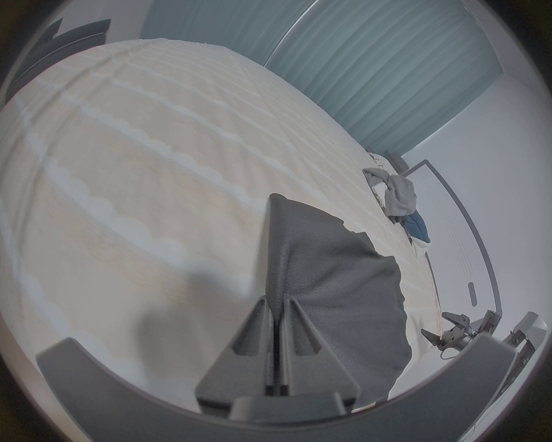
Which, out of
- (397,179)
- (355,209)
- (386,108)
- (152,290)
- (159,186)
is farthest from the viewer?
(386,108)

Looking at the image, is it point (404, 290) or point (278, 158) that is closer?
point (278, 158)

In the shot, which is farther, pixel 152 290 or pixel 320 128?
pixel 320 128

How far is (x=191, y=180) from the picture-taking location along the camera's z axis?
0.115m

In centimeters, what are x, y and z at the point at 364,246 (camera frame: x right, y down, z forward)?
(13.0, 3.6, 19.5)

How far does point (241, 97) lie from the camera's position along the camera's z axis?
0.248 meters

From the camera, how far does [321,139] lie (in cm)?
39.2

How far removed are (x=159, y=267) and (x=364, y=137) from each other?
72.87 inches

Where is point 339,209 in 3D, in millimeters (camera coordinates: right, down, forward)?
(109, -20, 240)

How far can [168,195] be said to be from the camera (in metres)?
0.098

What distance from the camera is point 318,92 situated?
1.054 meters

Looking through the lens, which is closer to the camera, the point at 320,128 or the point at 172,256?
the point at 172,256

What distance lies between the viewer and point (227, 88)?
0.241 metres

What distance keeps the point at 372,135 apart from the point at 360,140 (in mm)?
144

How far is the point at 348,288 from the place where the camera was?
0.149 m

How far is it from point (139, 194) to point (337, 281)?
19.2 centimetres

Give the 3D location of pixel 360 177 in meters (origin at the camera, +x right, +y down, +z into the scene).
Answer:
(0.293, -0.147, 0.453)

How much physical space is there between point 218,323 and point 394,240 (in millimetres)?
516

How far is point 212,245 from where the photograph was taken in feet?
0.334

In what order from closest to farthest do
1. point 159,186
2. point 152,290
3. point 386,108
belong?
point 152,290 < point 159,186 < point 386,108

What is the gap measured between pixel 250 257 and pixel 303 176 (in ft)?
0.516

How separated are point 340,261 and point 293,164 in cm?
15.3

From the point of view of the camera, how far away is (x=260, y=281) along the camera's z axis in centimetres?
10.8
